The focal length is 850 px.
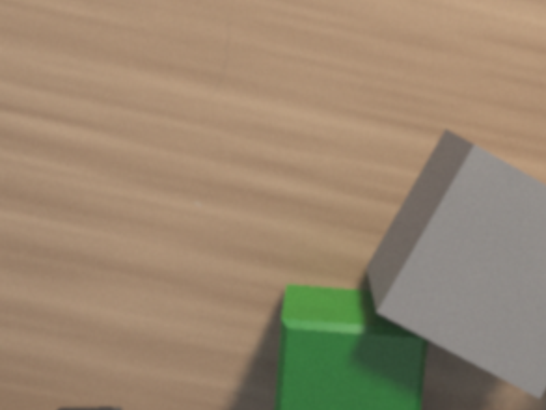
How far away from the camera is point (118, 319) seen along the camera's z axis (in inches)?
8.38

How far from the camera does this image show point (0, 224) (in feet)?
0.690

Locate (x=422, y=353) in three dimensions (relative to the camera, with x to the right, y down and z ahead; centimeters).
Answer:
(3.2, 3.1, 17.8)

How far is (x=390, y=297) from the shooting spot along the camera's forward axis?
16.9cm

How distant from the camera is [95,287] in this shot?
0.695 feet

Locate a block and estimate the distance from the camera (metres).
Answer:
(494, 263), 0.166 metres

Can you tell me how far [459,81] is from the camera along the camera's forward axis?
199 mm

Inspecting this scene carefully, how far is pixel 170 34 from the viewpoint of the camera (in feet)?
0.658

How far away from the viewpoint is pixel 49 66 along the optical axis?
0.203m

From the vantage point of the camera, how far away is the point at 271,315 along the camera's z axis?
211mm
